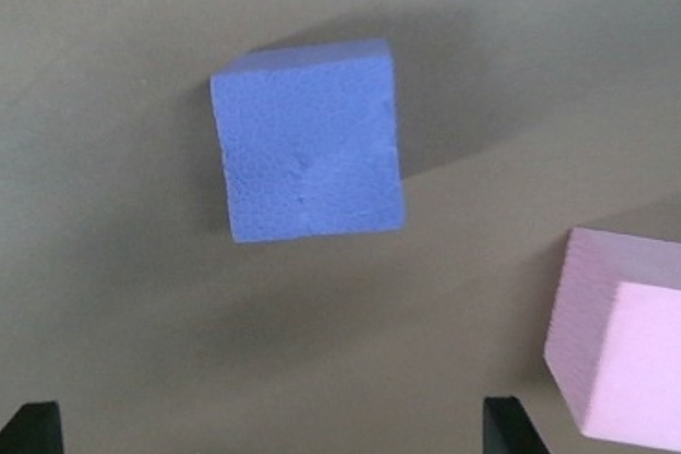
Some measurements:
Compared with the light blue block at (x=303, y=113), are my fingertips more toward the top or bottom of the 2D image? Bottom
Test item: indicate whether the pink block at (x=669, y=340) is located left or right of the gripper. Right
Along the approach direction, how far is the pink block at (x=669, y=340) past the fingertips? 7.8 centimeters
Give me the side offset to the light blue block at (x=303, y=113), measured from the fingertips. Right by 0.6 centimeters
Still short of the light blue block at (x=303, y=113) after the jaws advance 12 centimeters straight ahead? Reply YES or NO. NO
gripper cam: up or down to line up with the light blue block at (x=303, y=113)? Up
